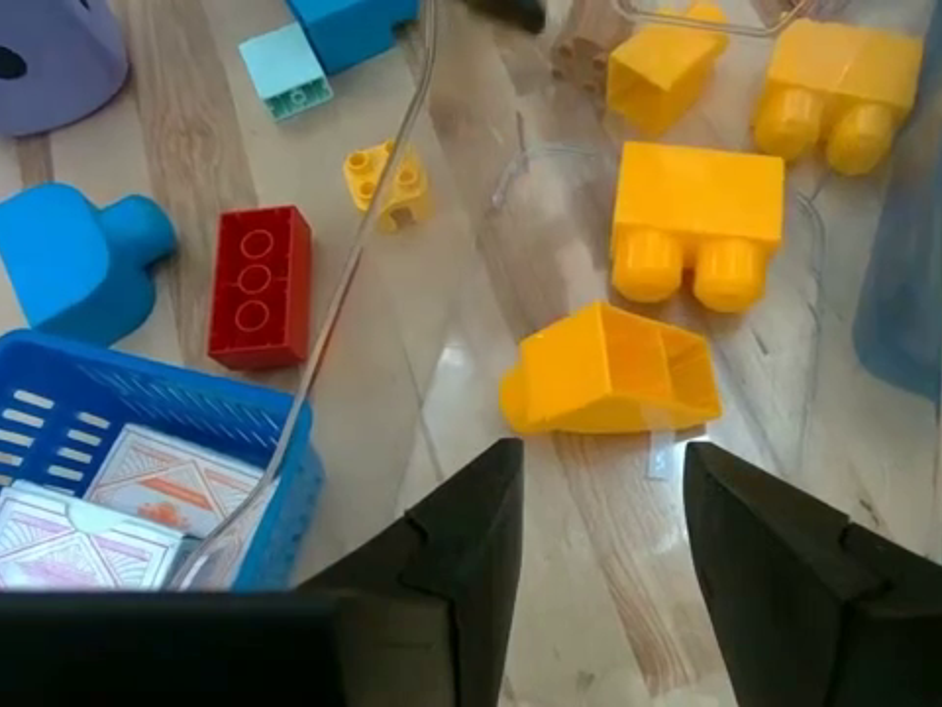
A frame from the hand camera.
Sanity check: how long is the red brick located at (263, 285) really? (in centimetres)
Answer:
6.8 cm
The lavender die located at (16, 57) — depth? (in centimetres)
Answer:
27.7 cm
